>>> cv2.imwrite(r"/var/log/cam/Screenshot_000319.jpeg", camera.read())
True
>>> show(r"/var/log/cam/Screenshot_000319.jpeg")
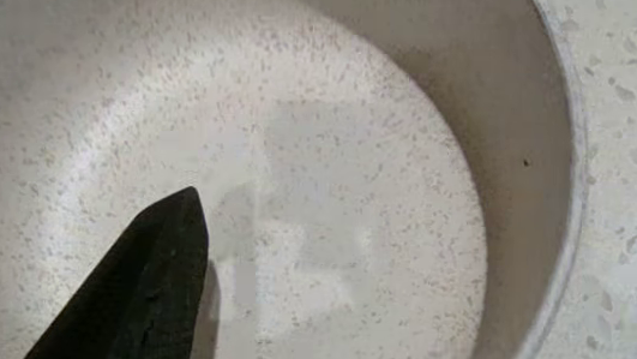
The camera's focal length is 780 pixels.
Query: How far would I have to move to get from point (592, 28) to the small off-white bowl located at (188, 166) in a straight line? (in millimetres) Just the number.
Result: 102
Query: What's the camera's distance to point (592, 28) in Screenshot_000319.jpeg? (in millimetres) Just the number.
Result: 188
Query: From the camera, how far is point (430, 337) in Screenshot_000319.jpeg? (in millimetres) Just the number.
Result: 158
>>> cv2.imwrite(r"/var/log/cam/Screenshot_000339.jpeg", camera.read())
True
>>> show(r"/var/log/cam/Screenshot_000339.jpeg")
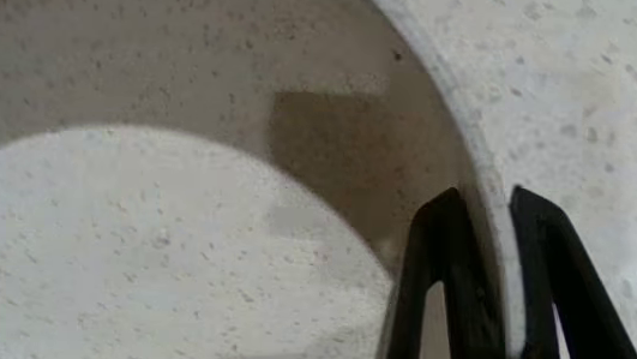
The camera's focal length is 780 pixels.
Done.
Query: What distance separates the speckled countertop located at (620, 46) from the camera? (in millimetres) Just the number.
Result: 180
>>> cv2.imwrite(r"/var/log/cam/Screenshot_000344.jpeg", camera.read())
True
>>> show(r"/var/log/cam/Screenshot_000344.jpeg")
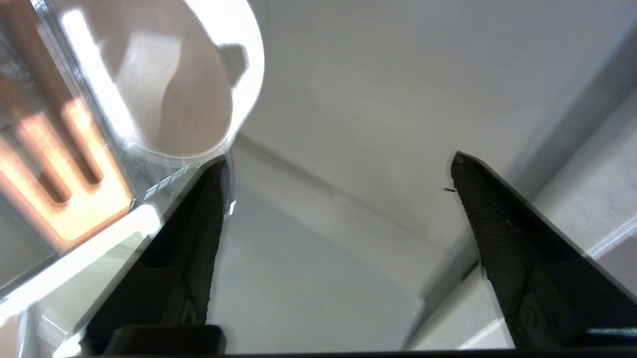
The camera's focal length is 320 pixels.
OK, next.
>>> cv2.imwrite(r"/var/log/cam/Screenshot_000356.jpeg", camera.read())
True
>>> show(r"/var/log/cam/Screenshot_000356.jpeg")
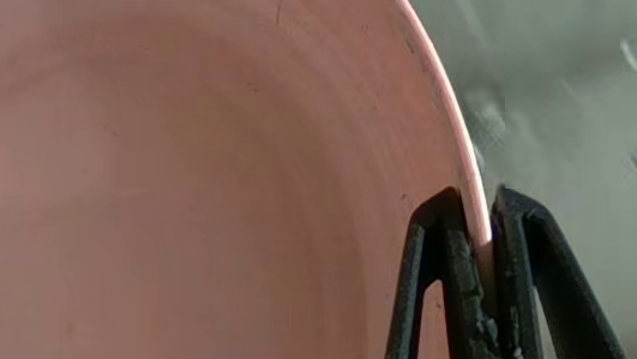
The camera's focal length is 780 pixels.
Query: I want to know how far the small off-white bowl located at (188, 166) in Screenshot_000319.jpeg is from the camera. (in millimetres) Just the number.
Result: 186
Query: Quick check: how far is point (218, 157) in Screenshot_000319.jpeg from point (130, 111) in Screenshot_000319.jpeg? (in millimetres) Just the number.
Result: 24
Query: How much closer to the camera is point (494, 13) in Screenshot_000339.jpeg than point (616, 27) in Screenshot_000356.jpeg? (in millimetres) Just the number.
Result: 601
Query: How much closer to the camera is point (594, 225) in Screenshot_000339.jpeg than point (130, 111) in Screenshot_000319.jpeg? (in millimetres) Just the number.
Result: 29
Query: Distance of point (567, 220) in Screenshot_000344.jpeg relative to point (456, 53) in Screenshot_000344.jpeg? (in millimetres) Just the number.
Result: 141
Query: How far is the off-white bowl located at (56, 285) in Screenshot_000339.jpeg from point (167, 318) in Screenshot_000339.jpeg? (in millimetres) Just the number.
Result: 24
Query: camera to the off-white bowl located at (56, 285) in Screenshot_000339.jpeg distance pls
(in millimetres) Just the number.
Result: 173
